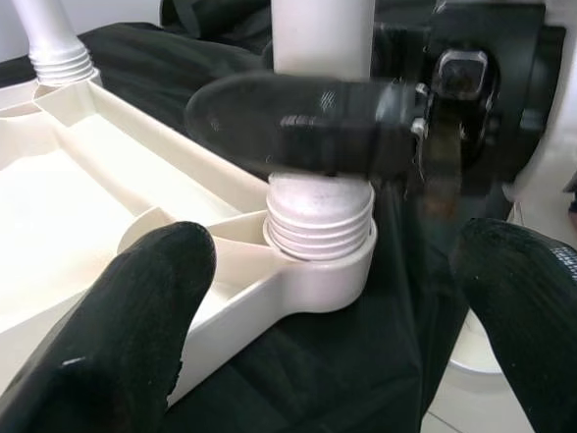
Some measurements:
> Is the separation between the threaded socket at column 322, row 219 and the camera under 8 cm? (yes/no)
No
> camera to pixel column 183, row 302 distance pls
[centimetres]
8.1
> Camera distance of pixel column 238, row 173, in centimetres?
23.7
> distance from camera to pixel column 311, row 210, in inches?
6.9
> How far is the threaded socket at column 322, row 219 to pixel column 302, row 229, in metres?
0.010
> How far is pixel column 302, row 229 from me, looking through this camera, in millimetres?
180
